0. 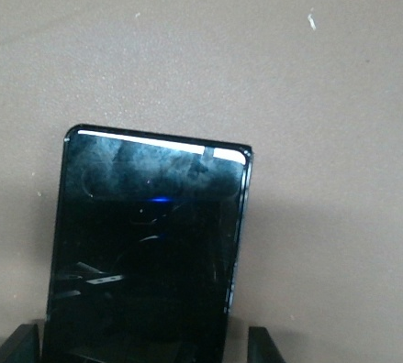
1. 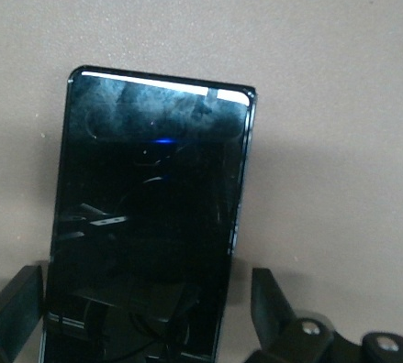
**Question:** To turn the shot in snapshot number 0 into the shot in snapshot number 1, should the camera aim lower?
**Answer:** yes

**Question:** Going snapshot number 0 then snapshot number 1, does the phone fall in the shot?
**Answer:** no

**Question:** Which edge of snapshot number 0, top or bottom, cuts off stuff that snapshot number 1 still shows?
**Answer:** bottom

